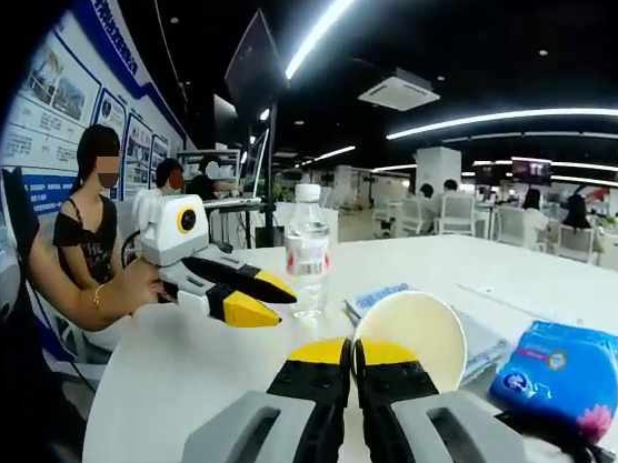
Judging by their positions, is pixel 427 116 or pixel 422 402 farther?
pixel 427 116

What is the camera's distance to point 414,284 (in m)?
0.423

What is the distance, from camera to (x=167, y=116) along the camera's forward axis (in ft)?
11.014

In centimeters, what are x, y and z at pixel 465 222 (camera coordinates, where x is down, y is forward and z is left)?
(-12.2, 258.7, -201.1)

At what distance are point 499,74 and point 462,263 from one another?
3.307m

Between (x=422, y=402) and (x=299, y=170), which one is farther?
(x=299, y=170)

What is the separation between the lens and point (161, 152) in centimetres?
341.2

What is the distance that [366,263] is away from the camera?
1.890 feet

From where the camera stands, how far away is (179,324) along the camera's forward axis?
0.278m

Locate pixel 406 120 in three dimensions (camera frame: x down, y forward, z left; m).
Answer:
(-2.301, 4.149, -1.906)

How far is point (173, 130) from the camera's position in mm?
3929

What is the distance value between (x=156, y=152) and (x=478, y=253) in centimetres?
420.2

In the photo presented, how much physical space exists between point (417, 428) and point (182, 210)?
0.248 meters

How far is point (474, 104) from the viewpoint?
2.853 meters

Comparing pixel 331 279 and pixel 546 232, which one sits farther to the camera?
pixel 546 232

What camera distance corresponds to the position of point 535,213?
166.5 centimetres

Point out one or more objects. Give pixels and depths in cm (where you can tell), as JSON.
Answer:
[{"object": "red label", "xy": [307, 252], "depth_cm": 28.3}, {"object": "white paper cup", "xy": [416, 335], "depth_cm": 12.0}, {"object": "person", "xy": [88, 252]}, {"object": "white table", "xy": [171, 374], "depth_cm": 18.0}, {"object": "blue tissue pack", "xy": [560, 374]}, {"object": "black cable", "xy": [549, 435]}]

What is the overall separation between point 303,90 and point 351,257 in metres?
3.834
